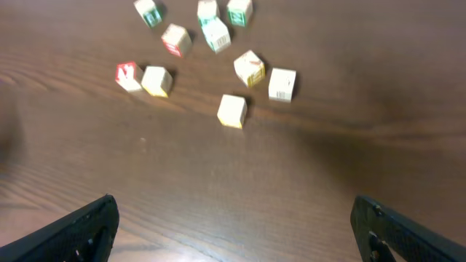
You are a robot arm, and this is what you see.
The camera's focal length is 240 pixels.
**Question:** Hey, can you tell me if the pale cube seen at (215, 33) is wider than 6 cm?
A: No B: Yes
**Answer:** A

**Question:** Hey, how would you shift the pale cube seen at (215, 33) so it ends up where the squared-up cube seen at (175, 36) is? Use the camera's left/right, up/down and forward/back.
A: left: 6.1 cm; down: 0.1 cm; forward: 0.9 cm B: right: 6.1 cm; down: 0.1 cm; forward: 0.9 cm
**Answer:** A

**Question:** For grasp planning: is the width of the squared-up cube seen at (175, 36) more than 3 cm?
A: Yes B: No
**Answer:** A

